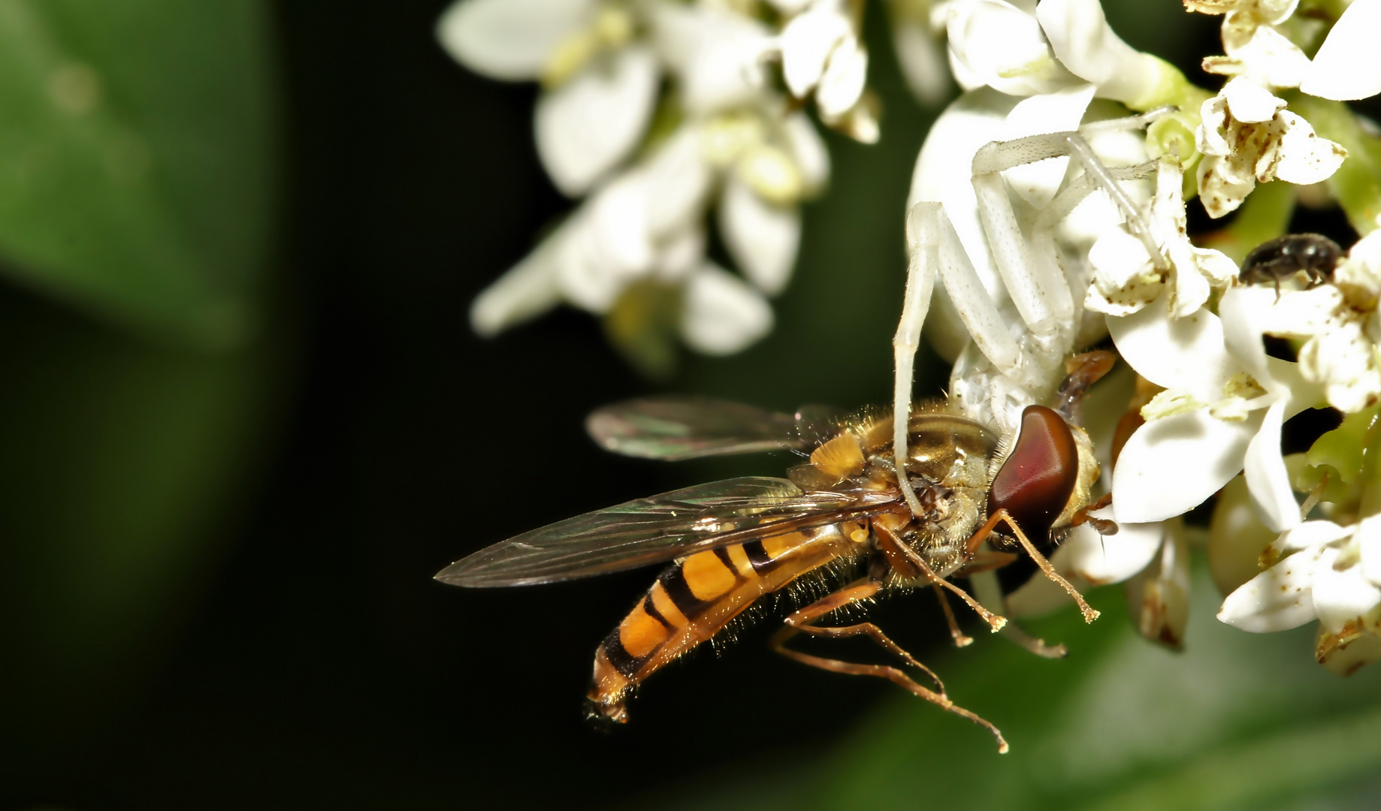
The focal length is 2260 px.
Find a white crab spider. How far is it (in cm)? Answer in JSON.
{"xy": [1014, 268], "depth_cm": 4.0}
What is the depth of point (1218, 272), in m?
0.037
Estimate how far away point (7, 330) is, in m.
0.056
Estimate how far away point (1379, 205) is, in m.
0.038
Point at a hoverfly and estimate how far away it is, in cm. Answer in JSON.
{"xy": [812, 523], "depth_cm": 4.2}
